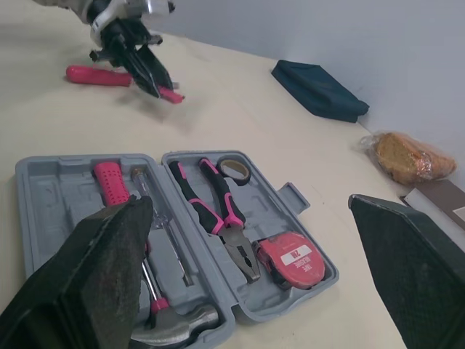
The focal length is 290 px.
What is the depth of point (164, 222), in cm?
26.2
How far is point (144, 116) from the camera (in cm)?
40.7
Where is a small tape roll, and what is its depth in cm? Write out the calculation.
Pixel: (233, 169)
Edges: (219, 160), (249, 179)
Span in pixels = sqrt((249 - 219)^2 + (179 - 160)^2) = 36 px
True span ≈ 4.5 cm
Depth = focal length * true span / span in pixels = 290 * 4.5 / 36 = 36.2 cm
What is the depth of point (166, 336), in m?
0.189
